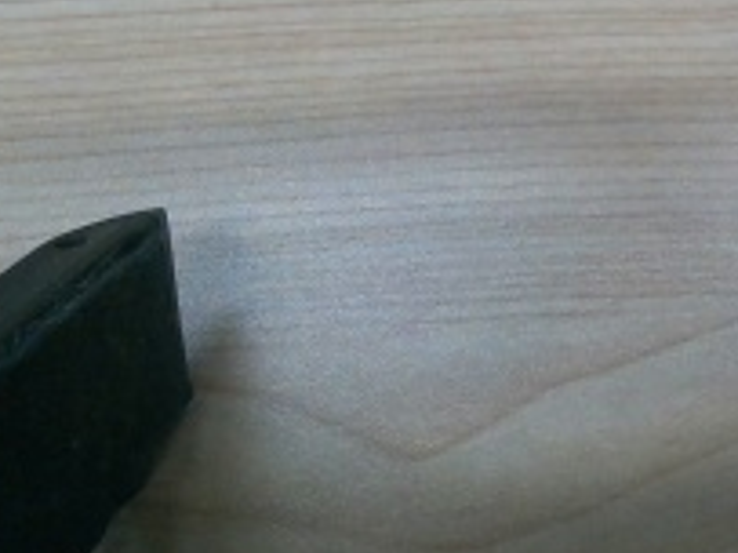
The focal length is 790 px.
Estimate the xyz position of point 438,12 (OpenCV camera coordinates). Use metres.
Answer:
(0.011, -0.041, 0.120)

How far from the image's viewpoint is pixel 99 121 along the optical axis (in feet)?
0.40

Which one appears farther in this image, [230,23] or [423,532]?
[230,23]

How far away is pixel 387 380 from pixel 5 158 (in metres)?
0.07

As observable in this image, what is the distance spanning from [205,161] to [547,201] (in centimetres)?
4.8

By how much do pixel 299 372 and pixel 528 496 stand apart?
32mm

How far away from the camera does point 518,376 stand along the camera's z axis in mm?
95

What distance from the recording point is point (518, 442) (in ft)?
0.30

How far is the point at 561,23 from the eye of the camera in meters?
0.12

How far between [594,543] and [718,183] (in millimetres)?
51

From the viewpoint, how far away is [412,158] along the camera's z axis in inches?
4.35

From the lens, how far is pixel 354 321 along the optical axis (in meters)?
0.10

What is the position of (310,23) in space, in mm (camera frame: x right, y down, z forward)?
(-9, -39, 121)

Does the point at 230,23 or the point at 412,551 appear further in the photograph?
the point at 230,23

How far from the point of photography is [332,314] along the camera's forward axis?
10.3 cm

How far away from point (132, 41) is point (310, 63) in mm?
28

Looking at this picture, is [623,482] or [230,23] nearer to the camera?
[623,482]

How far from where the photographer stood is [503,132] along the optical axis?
0.11 m

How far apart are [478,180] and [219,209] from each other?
3.6 cm

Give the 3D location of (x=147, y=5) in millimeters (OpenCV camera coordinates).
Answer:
(-34, -43, 127)

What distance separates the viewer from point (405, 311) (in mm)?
101
